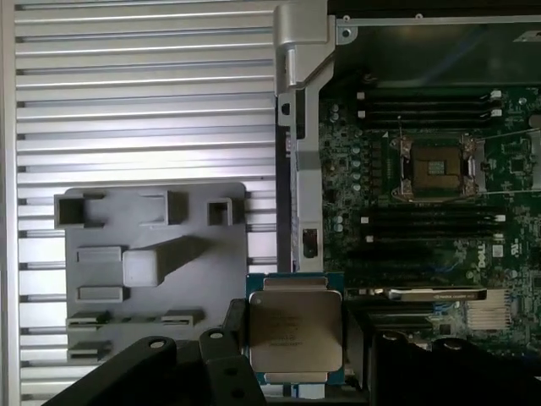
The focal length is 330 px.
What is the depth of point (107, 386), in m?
0.08
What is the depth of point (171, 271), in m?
0.29
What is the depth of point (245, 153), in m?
0.40
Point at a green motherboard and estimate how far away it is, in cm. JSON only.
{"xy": [431, 171], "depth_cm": 37.2}
